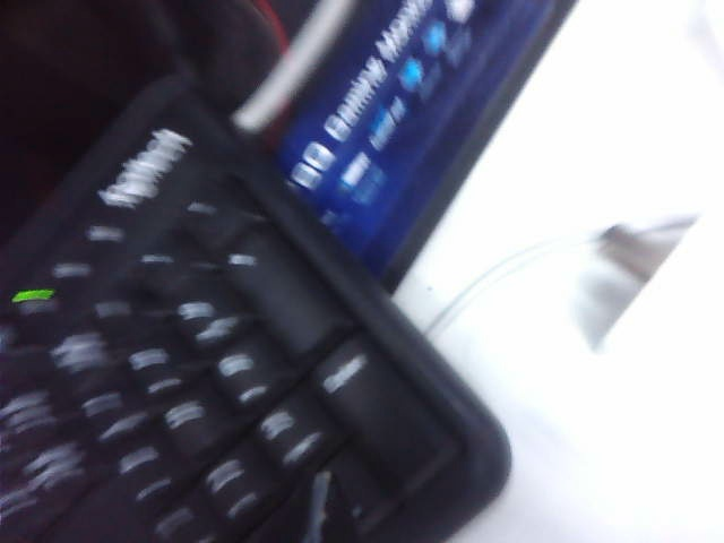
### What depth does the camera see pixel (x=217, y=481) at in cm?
13.1

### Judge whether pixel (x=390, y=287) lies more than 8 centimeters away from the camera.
yes

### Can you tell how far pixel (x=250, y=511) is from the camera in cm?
12.7

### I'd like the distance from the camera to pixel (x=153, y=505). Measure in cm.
13.6

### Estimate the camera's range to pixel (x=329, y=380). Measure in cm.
12.4

